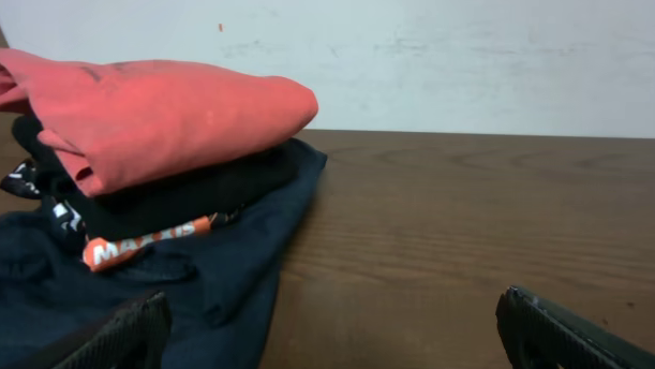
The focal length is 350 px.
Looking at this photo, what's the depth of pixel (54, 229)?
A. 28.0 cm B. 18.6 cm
A. 28.0 cm

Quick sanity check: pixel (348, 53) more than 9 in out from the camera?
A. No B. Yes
B. Yes

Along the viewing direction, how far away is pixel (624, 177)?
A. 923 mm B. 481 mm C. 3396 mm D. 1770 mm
B. 481 mm

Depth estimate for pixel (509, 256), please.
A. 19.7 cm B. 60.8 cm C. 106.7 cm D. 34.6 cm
D. 34.6 cm

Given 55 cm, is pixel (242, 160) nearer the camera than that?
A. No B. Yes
B. Yes

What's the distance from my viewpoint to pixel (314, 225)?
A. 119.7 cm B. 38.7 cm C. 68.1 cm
B. 38.7 cm

